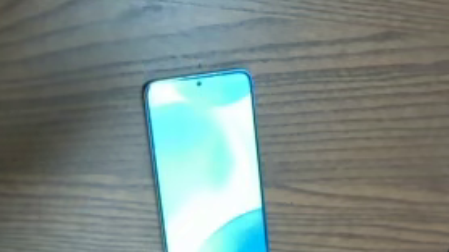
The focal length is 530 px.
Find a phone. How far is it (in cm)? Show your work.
Pixel: (199, 105)
Edges: (157, 190), (259, 178)
Size in the image = sqrt((259 - 157)**2 + (190 - 178)**2) = 103 px
True size ~ 7.4 cm
Depth = focal length * true size / size in the image = 530 * 7.4 / 103 = 38.1 cm
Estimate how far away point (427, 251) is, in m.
0.427
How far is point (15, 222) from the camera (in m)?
0.353
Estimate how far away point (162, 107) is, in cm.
35.6
